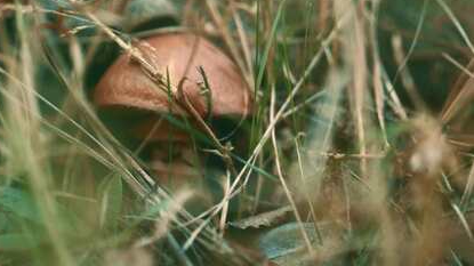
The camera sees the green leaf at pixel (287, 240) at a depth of 34.3 cm.
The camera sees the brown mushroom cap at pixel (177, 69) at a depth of 37.3 cm.
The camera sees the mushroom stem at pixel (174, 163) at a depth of 39.7 cm.
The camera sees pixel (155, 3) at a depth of 41.0 cm.
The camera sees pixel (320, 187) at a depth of 35.3 cm.
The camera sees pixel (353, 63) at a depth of 39.6 cm.
